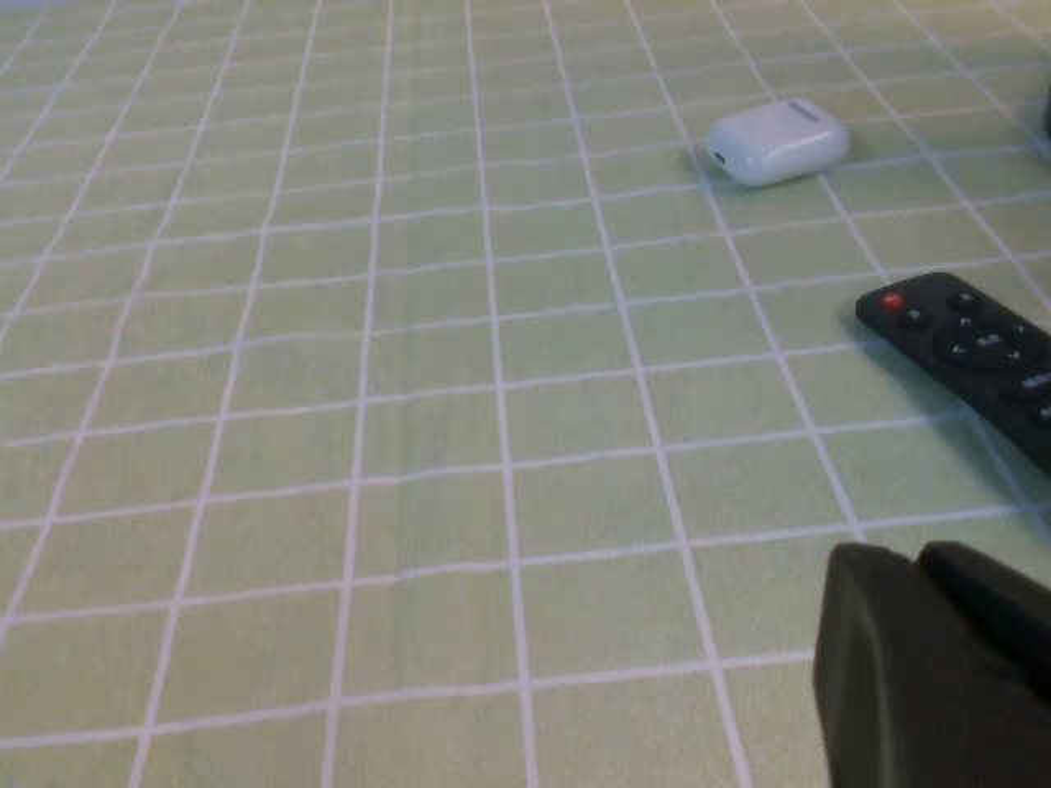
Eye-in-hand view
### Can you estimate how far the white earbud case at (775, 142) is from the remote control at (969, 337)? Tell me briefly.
About 13.8 cm, straight-line.

